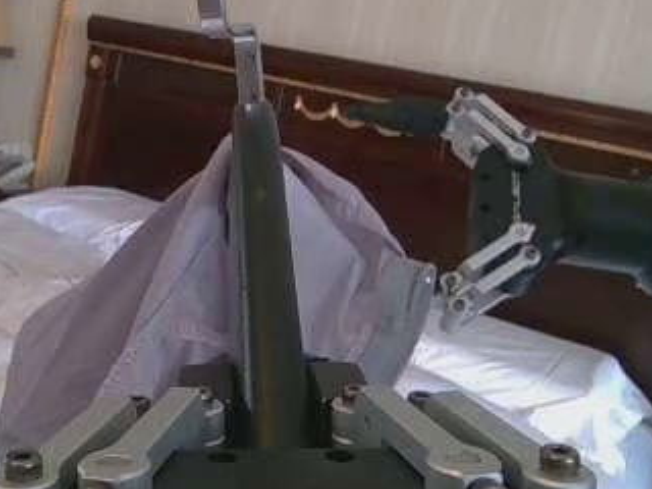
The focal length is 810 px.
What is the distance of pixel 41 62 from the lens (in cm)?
270.6

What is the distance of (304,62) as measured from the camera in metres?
2.17

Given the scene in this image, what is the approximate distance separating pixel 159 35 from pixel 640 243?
7.065 ft

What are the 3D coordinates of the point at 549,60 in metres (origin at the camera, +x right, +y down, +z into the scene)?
(0.521, -0.438, 1.950)

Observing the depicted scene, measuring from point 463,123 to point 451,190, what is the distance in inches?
62.02

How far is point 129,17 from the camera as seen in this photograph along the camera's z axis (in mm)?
2514

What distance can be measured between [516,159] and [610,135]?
1503 mm

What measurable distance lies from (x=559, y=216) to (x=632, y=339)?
1579 mm

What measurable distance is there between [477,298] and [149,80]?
2153 millimetres

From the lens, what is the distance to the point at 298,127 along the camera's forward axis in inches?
86.88

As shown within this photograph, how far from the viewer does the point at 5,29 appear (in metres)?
2.58

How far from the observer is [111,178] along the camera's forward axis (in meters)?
2.53

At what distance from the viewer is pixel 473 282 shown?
0.43 m

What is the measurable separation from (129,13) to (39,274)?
1.32 m

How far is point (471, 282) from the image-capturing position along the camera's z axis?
1.404ft

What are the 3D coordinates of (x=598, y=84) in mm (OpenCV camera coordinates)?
(617, -369, 1907)

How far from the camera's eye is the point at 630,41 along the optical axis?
186.8cm

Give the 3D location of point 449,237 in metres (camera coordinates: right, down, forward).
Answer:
(0.299, -0.020, 2.044)
